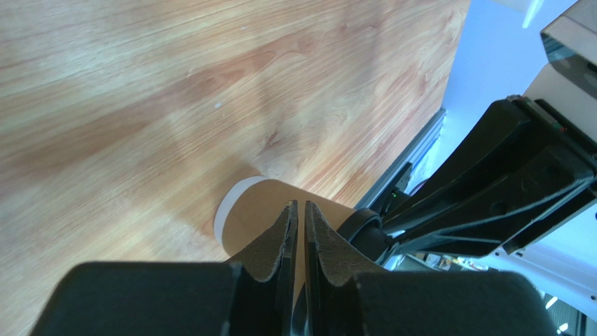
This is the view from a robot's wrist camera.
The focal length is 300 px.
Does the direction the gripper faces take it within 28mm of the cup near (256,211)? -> no
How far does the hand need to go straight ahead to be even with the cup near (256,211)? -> roughly 24mm
